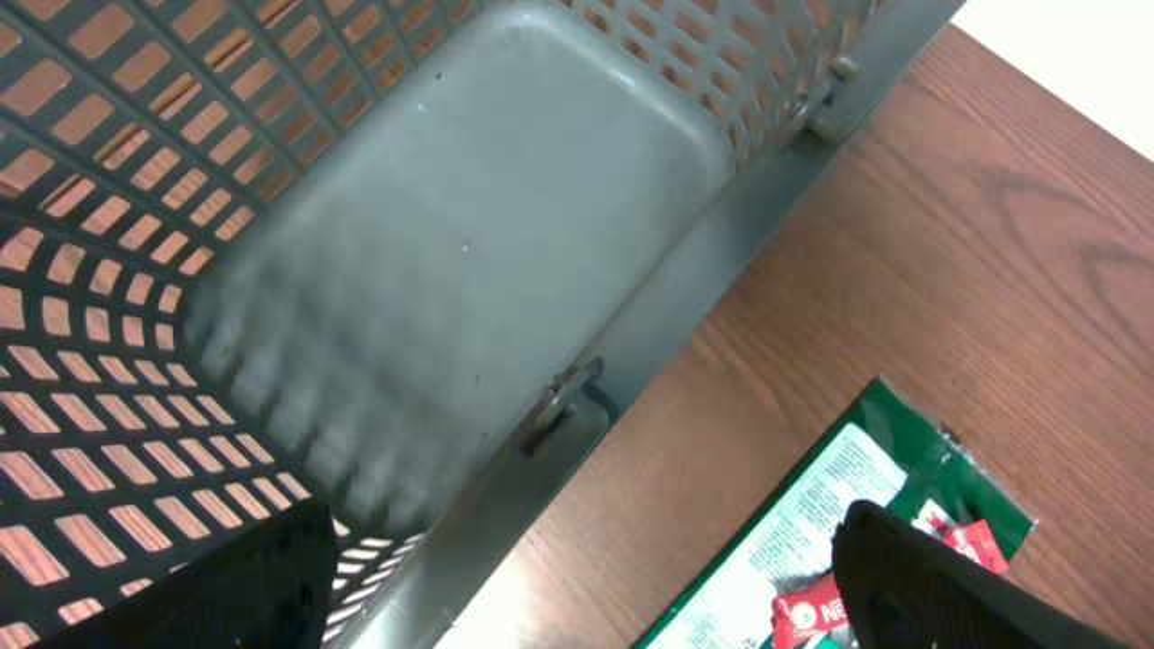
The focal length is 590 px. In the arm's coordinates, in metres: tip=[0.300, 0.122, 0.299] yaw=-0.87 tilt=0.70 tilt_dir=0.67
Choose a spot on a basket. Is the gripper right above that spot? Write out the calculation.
Basket: pixel (453, 271)
Spot straight below the gripper: (565, 484)
Gap right in the image ≈ -0.081 m
Gap up in the image ≈ 0.144 m
Image right, in the arm's axes = (cos(yaw), sin(yaw)) = (cos(-0.87), sin(-0.87)) = (0.645, -0.764)
Image up, in the arm's axes = (-sin(yaw), cos(yaw)) = (0.764, 0.645)
Move = gap right * image right + gap up * image up = -0.081 * (0.645, -0.764) + 0.144 * (0.764, 0.645) = (0.058, 0.155) m
Target = tip + move = (0.300, 0.122) + (0.058, 0.155) = (0.358, 0.277) m
Length of the move = sqrt(0.058^2 + 0.155^2) = 0.165 m
Lined up (within 0.02 m)? 0.165 >= 0.02, so no
